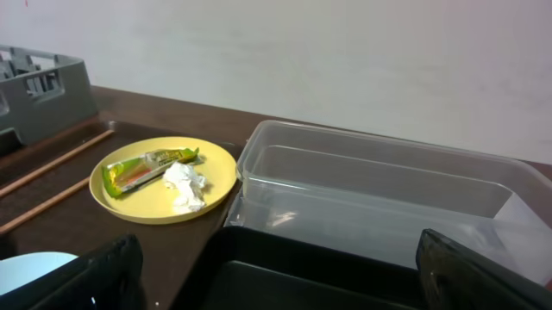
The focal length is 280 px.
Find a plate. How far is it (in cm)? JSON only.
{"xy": [164, 179], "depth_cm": 35.2}
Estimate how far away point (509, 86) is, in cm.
50.4
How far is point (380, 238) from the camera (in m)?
0.265
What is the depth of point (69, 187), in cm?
35.3
